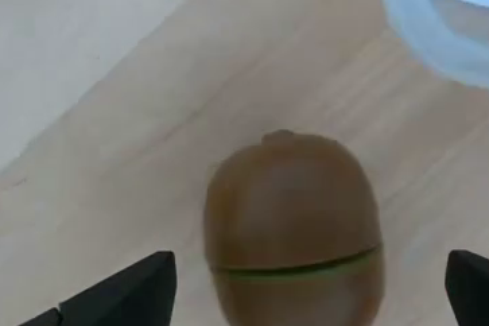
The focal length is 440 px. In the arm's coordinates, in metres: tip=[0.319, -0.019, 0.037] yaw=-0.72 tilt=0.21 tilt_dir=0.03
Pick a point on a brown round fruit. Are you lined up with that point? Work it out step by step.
Brown round fruit: at (294, 264)
Spot straight below the gripper: (314, 272)
Error right in the image ≈ -0.006 m
Error up in the image ≈ 0.002 m
Image right, in the arm's axes = (cos(yaw), sin(yaw)) = (cos(-0.72), sin(-0.72)) = (0.752, -0.659)
Image up, in the arm's axes = (-sin(yaw), cos(yaw)) = (0.659, 0.752)
Move = error right * image right + error up * image up = -0.006 * (0.752, -0.659) + 0.002 * (0.659, 0.752) = (-0.003, 0.005) m
Goal = tip + move = (0.319, -0.019) + (-0.003, 0.005) = (0.316, -0.014) m
Length of the move = sqrt((-0.003)^2 + 0.005^2) = 0.006 m
Lined up (within 0.02 m)? 0.006 < 0.02, so yes
